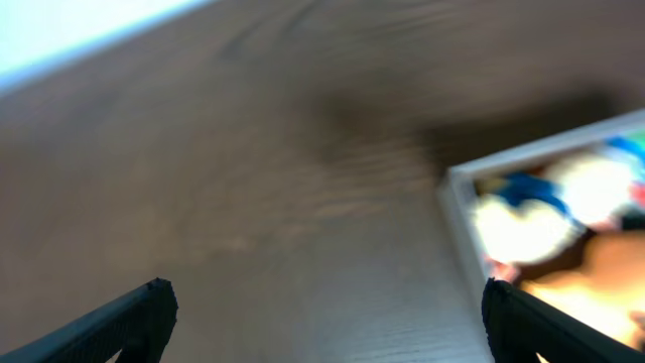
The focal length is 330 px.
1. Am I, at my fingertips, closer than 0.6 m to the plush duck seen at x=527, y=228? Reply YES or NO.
YES.
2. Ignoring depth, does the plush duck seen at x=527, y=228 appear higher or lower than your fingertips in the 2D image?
Higher.
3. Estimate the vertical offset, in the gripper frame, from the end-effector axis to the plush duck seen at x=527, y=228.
0.104 m down.
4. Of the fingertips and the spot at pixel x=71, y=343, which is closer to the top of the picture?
The fingertips.
